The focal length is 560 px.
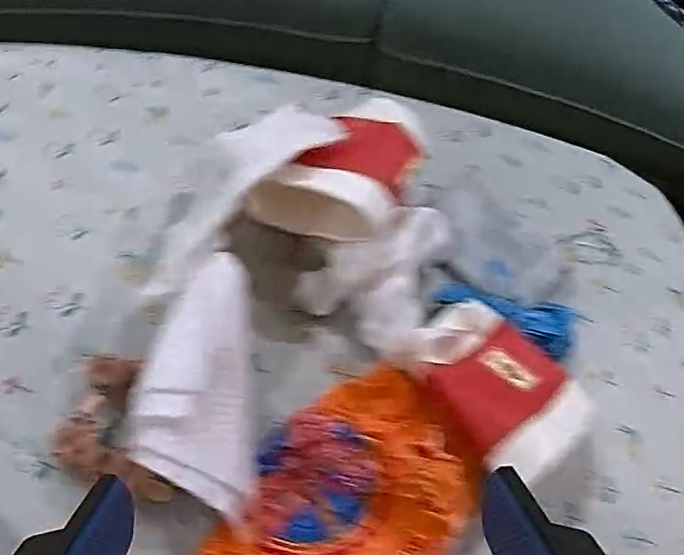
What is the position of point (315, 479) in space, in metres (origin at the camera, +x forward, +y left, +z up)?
(0.229, 0.011, -0.086)

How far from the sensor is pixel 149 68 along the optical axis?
0.402m

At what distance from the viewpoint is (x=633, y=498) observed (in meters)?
0.257

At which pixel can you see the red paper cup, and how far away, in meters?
[512,385], 0.252 meters

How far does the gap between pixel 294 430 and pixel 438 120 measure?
0.923 feet

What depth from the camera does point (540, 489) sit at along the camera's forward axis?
0.830ft

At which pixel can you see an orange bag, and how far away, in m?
[348,536], 0.215 m

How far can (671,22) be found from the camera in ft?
2.897

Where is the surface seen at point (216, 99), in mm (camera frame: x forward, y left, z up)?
(390, 89, 131)

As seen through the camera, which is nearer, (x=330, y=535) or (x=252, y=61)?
(x=330, y=535)

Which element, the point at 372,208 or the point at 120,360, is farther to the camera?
the point at 372,208

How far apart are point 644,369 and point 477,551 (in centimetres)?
16.7

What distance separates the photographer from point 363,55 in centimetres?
76.9

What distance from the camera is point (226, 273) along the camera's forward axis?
22.4 centimetres

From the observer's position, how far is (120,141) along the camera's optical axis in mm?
346

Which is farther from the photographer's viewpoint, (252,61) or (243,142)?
(252,61)

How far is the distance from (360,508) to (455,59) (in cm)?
67.9

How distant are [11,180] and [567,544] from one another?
351 millimetres

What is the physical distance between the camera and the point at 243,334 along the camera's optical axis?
22.4 cm
